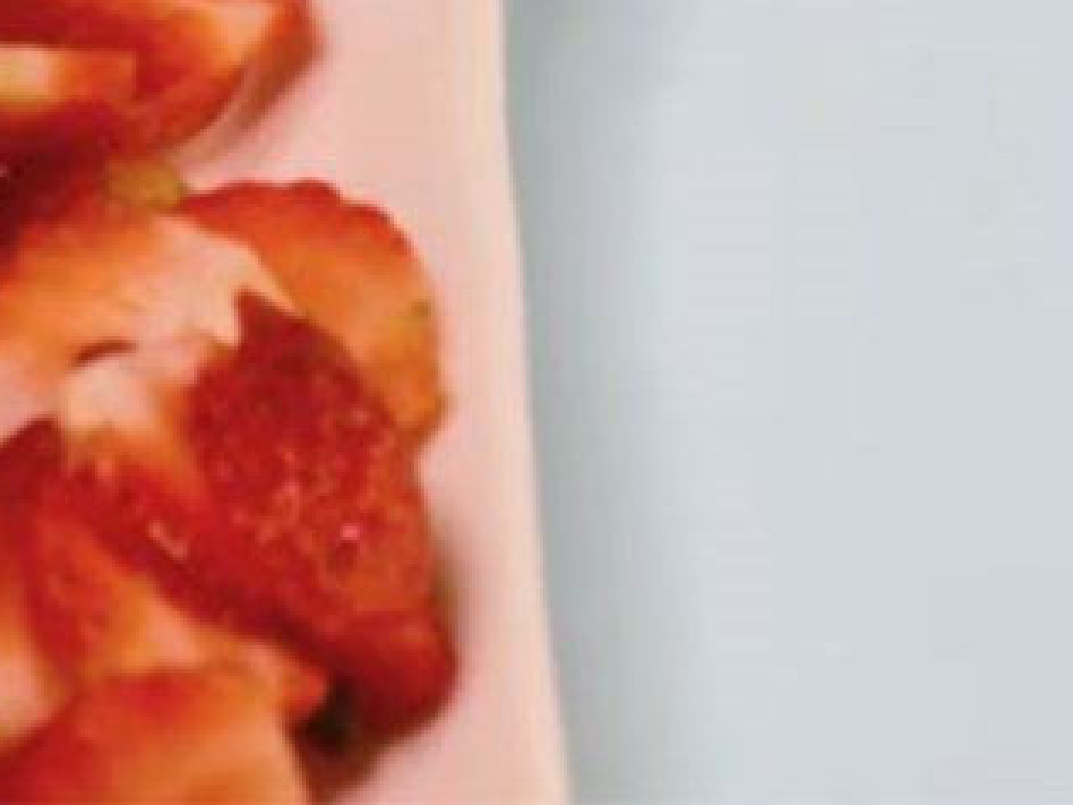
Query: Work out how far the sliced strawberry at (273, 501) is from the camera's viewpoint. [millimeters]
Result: About 532 millimeters.
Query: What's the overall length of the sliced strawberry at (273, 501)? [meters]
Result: About 0.031 meters.
